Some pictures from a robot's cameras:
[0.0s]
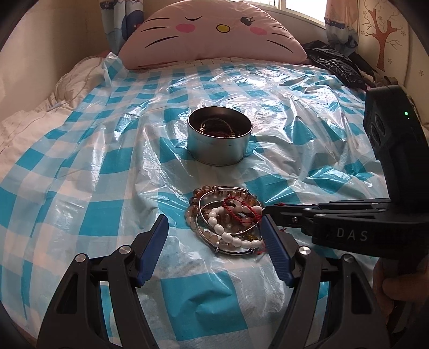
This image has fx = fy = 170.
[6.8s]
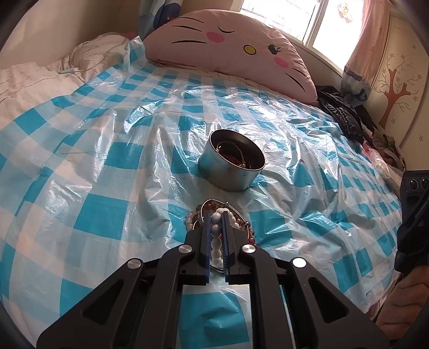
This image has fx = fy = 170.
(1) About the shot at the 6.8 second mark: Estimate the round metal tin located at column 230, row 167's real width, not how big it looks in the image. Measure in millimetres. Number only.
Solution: 87
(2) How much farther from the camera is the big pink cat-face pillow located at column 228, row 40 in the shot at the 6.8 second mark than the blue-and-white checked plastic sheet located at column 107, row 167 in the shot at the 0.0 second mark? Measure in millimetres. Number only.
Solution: 425
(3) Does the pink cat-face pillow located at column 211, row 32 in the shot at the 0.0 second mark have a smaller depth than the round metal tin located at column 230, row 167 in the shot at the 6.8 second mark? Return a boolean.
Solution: False
